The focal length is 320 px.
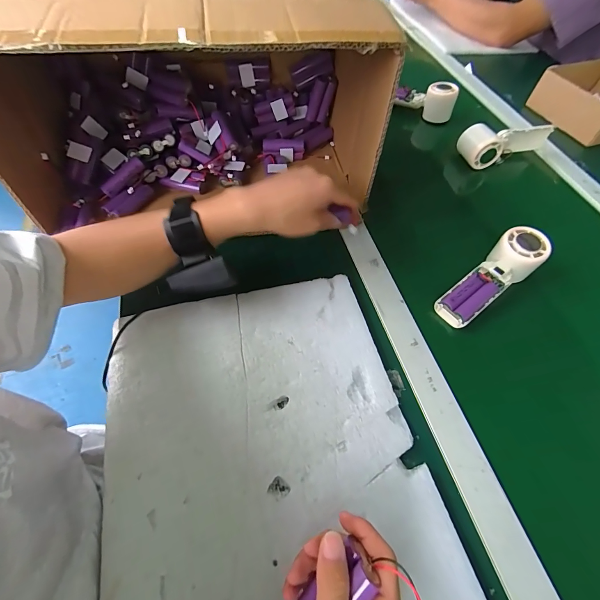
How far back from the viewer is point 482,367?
0.47 metres

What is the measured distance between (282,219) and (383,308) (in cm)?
16.6

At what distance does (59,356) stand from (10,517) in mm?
1081

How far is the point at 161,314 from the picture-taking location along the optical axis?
37.3cm

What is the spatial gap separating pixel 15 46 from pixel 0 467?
0.31m

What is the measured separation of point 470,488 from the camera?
0.974 feet

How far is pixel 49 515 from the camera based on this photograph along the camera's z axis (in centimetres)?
24.9

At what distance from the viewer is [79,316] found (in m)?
1.14

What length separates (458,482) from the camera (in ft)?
0.99

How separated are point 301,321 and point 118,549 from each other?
0.26m

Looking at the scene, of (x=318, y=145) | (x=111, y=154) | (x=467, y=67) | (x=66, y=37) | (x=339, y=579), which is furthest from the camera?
(x=467, y=67)

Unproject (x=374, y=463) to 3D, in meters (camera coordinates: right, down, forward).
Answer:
(0.069, 0.151, 0.298)

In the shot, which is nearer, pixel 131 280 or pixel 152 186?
pixel 131 280

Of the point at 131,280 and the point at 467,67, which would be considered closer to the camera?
the point at 131,280

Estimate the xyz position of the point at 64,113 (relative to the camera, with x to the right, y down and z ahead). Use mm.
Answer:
(-336, -267, 461)

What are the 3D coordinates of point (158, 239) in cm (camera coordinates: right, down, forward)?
(-14.2, -6.0, 32.4)

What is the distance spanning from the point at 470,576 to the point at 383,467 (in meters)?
0.10

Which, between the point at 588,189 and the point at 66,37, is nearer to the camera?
the point at 66,37

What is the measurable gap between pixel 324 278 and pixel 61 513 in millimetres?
334

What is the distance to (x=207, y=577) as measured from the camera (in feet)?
0.82

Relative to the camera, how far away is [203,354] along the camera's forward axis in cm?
34.5

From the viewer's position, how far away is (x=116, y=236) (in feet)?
1.03

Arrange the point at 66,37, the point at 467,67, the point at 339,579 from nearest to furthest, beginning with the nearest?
the point at 339,579 → the point at 66,37 → the point at 467,67
